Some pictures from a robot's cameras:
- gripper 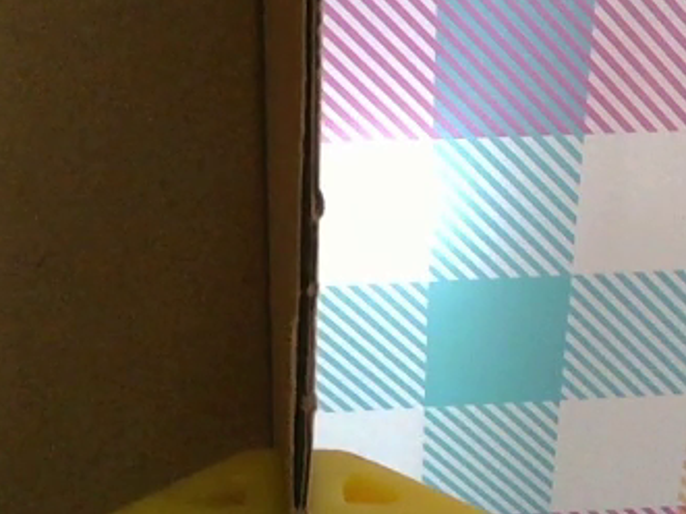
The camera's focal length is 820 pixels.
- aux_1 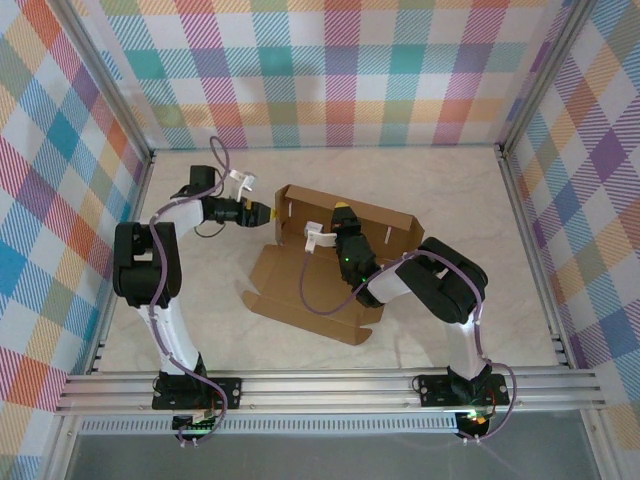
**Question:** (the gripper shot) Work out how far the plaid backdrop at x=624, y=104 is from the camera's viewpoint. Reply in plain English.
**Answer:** 46.9 cm from the camera.

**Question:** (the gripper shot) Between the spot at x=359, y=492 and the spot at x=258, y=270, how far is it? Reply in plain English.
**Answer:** Estimated: 3.9 cm.

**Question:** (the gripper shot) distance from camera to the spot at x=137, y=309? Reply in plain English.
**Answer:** The camera is 11.6 cm from the spot at x=137, y=309.

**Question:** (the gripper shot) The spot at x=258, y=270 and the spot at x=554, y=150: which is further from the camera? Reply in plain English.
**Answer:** the spot at x=554, y=150

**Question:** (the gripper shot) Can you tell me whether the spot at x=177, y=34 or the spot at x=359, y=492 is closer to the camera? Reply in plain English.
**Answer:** The spot at x=359, y=492 is the nearer one.

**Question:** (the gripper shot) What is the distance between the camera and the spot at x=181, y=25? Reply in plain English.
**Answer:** Estimated at 10.9 cm.

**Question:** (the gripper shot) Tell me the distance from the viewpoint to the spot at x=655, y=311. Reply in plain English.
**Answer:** It's roughly 52.4 cm from the lens.

